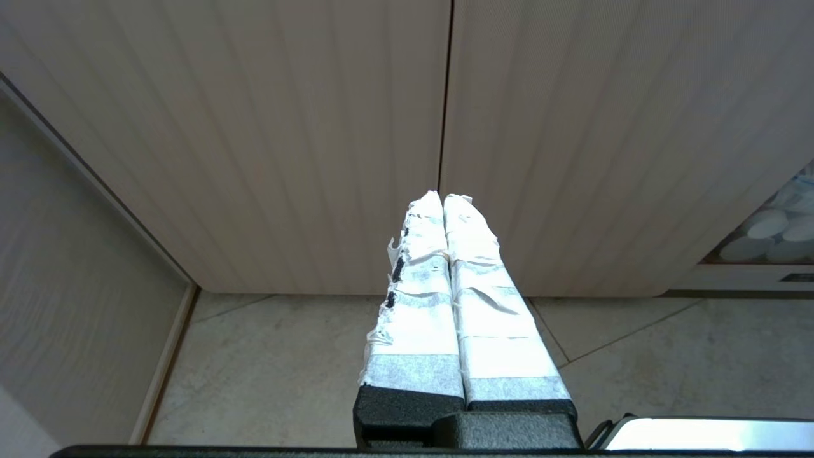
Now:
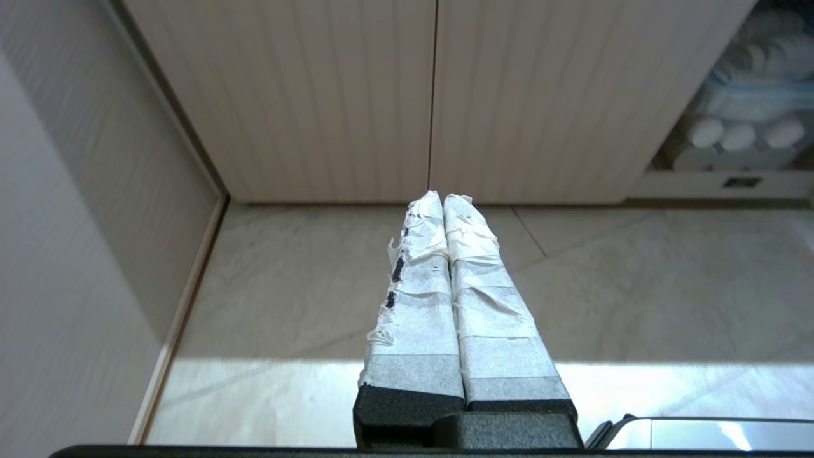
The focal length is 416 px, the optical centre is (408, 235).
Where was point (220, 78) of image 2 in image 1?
[170, 184]
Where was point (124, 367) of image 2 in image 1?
out of view
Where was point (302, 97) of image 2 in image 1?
[275, 202]
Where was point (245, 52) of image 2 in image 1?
[198, 159]
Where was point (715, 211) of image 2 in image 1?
[766, 301]
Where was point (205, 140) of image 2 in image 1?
[162, 241]
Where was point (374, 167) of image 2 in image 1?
[367, 265]
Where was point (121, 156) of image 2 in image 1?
[44, 286]
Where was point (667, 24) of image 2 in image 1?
[747, 134]
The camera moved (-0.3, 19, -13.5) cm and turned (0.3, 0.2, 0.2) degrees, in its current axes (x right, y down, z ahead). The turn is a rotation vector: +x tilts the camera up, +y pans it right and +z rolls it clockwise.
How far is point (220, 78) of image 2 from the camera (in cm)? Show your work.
Same point in image 1: (170, 184)
Lens distortion: small
With the camera's turn undone = (170, 184) rotated by (-0.3, -0.2, -0.2) degrees = (168, 187)
Shift in y = 187 − 78 = 109 px
Pixels from centre = 187 − 235 = -48 px
Depth = (focal length × move down − pixels from centre × move ahead) / shift = (416 × 19 − (-48) × (-13.5)) / 109 = (7904 − 648) / 109 = 7256 / 109 = 66.6 cm
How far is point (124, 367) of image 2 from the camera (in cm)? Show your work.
Same point in image 1: out of view, so can't triangulate
Depth by eye ≈ 65.4 cm
